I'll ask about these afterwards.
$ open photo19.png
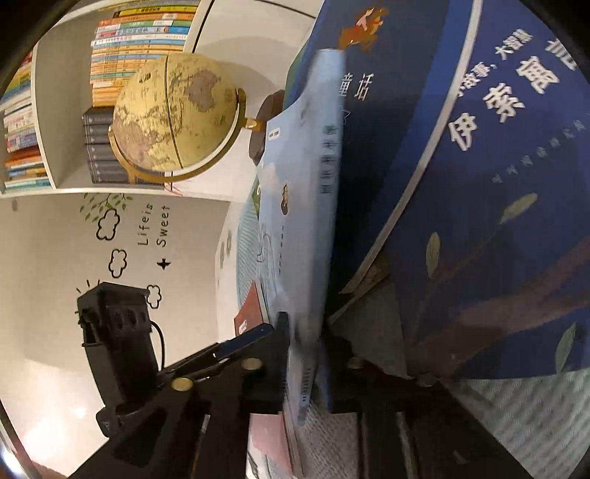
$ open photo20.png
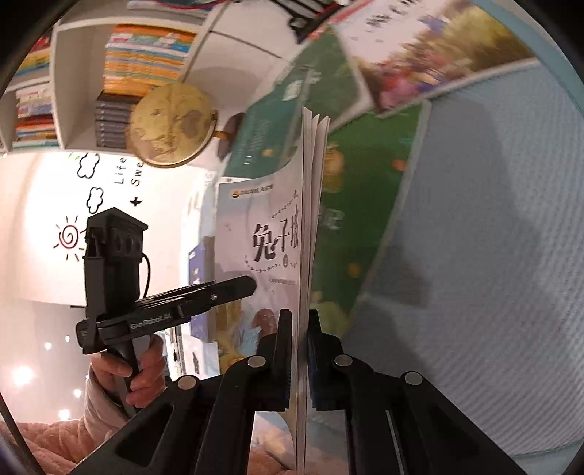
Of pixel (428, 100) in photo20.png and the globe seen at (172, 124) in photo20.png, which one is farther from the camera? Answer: globe seen at (172, 124) in photo20.png
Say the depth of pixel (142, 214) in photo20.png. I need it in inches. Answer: 59.4
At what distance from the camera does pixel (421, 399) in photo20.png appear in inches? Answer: 2.2
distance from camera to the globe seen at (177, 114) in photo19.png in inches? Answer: 8.3
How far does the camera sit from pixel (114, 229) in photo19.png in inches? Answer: 56.2
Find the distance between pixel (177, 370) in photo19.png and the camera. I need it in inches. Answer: 4.6
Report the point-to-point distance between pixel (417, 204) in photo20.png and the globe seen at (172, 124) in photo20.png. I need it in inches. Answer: 17.1
